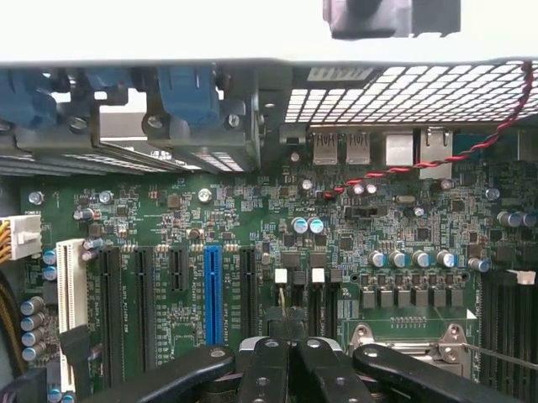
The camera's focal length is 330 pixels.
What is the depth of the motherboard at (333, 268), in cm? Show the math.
Real size ≈ 29.8 cm
Endpoints: (26, 277), (525, 264)
Size in the image = √((525 - 26)² + (277 - 264)²) = 499 px
Distance from the camera = focal length × real size / size in the image = 330 × 29.8 / 499 = 19.7 cm
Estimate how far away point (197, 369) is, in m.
0.083
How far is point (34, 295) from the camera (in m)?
0.197
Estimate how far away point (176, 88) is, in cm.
7.1
